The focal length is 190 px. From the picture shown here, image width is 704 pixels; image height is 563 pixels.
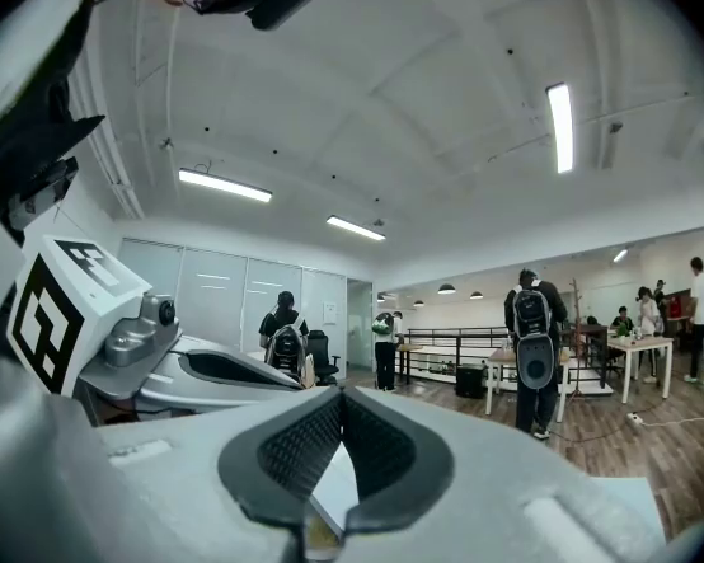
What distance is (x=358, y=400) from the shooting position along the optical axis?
0.277 feet

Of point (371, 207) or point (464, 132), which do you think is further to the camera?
point (371, 207)

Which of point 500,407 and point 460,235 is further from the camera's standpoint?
point 460,235

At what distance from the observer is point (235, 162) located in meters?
2.326

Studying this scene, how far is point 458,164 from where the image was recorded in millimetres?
2514

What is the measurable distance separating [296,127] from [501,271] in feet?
12.411

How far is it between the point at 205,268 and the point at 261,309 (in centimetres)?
112.8

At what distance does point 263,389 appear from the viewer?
104 millimetres

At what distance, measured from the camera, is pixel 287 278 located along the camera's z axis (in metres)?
3.385

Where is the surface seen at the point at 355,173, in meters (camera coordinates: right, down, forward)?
(0.061, -1.723, 2.842)

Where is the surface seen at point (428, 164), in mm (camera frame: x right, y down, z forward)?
(1179, -1789, 2594)

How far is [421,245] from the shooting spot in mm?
3927

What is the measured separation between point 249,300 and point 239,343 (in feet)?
2.372

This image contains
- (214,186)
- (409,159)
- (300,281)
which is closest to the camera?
(214,186)

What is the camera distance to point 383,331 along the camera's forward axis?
2.878 metres

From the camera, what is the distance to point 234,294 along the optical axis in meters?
2.769

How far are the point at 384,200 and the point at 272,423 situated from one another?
378.9cm

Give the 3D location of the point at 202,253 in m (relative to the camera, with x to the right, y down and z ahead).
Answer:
(-2.376, -0.473, 2.564)

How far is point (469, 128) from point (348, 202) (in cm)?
229.5

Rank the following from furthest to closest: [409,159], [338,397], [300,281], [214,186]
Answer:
[300,281] > [409,159] > [214,186] > [338,397]

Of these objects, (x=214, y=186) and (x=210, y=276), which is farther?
(x=210, y=276)

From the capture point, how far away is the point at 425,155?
2.441 metres

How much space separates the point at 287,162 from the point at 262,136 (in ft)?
1.772
